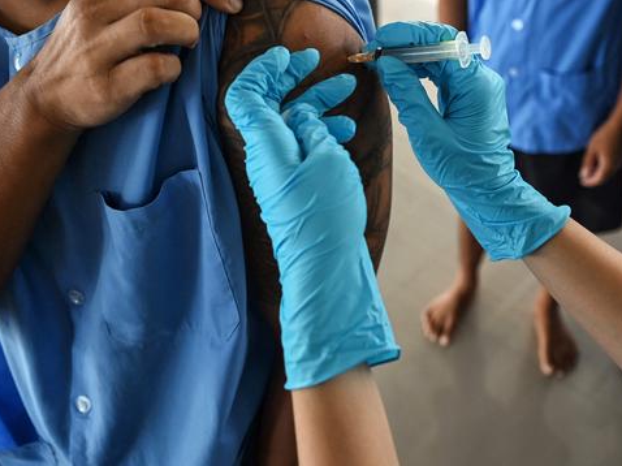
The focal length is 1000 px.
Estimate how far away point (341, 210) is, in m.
0.641
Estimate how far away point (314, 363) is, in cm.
61.7
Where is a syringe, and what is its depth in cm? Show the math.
Position in the image: (432, 52)
Edges: (349, 57), (492, 48)
Span in the image = sqrt((492 - 349)**2 + (57 - 48)**2) = 143 px
True span ~ 9.8 cm
Distance from the camera = focal length * true span / span in the image = 1000 * 9.8 / 143 = 68.5 cm
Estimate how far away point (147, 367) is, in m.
0.711
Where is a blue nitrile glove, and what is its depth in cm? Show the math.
Position in the image: (311, 216)
Edges: (277, 47), (342, 372)
Span in the image = sqrt((342 - 277)**2 + (372 - 47)**2) = 331 px
True span ~ 21.2 cm
Distance from the camera = focal length * true span / span in the image = 1000 * 21.2 / 331 = 64.0 cm
